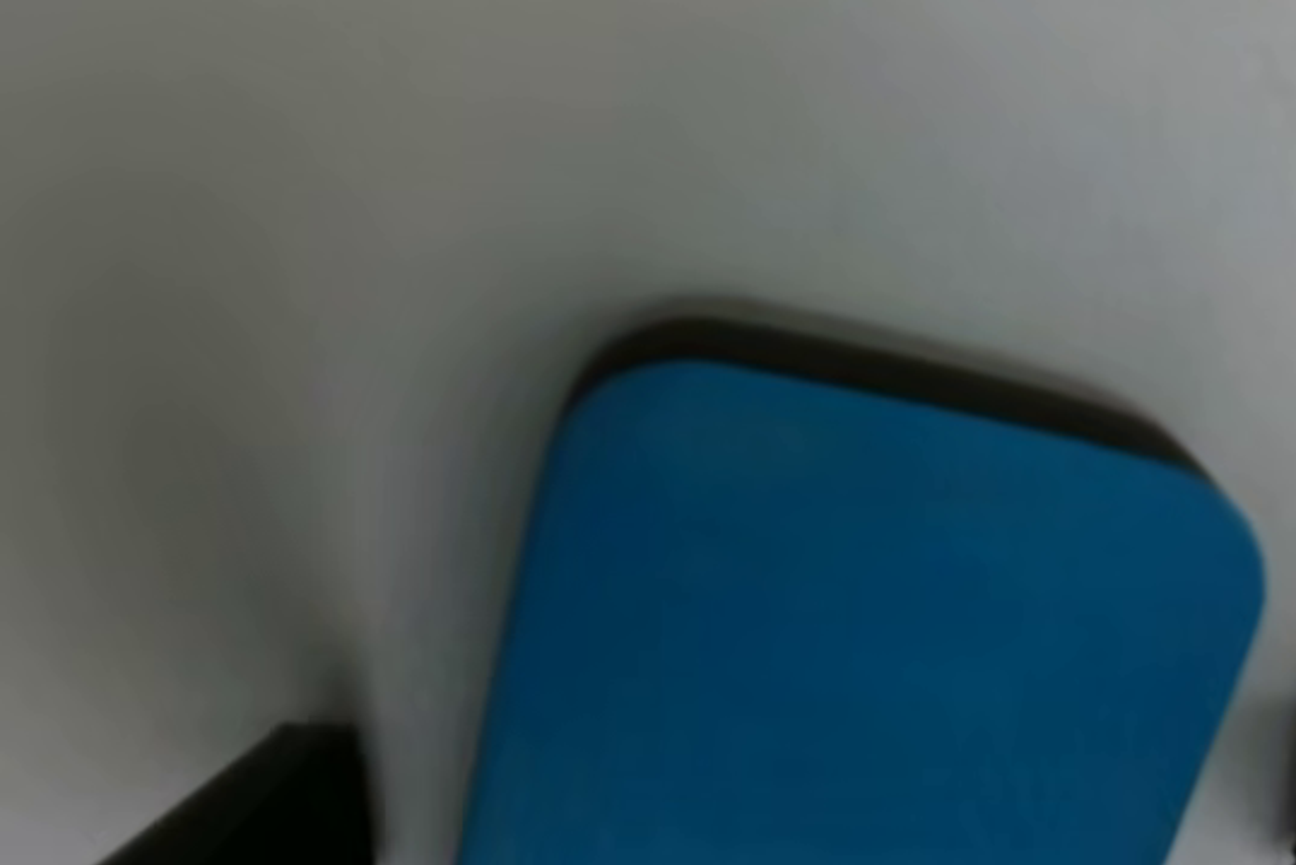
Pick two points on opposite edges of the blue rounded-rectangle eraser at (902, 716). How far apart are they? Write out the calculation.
Real size ≈ 5.3 cm
Edge pixels: (506, 637), (1196, 775)
Size in the image = √((1196 - 506)² + (775 - 637)²) = 704 px
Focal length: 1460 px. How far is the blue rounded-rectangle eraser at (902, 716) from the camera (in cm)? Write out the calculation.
Distance from the camera = focal length · real size / size in the image = 1460 · 5.3 / 704 = 11.0 cm
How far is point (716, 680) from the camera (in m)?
0.108
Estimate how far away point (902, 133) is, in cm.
10.5
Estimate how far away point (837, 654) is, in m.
0.107
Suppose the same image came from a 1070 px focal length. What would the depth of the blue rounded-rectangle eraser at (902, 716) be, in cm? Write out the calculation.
Distance from the camera = focal length · real size / size in the image = 1070 · 5.3 / 704 = 8.1 cm
